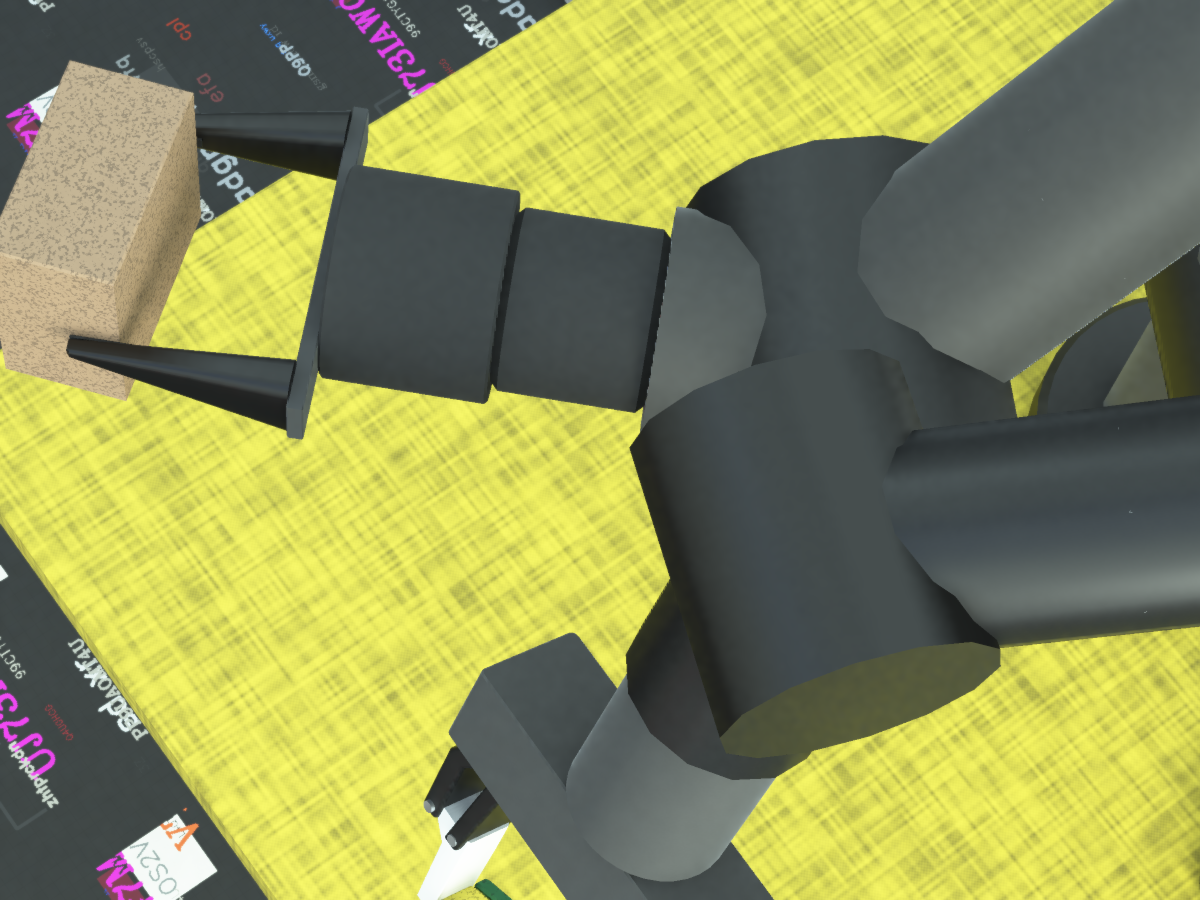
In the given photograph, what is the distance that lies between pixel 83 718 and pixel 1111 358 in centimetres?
111.3

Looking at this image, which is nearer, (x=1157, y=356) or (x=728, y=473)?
(x=728, y=473)

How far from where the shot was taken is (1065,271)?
1.005m

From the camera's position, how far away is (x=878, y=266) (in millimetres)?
1026

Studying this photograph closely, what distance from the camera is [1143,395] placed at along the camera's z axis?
133.1 centimetres

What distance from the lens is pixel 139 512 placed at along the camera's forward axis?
4.537 feet

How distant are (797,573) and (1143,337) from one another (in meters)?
0.546

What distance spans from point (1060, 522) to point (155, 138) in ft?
1.269

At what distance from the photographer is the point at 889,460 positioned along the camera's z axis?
0.840 meters

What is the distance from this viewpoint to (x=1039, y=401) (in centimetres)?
140.3

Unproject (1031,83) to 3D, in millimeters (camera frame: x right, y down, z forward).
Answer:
(145, -123, 1008)

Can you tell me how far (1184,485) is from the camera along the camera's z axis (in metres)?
0.813

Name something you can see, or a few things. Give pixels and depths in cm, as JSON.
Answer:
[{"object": "box", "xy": [97, 224], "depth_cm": 103.2}]

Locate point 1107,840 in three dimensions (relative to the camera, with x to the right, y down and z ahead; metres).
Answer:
(0.229, 0.176, 1.357)

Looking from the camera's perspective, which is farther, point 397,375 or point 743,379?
point 397,375

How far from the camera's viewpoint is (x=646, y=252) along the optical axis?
1.053 meters

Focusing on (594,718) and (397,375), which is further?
(397,375)

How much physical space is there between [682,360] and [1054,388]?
0.408 metres
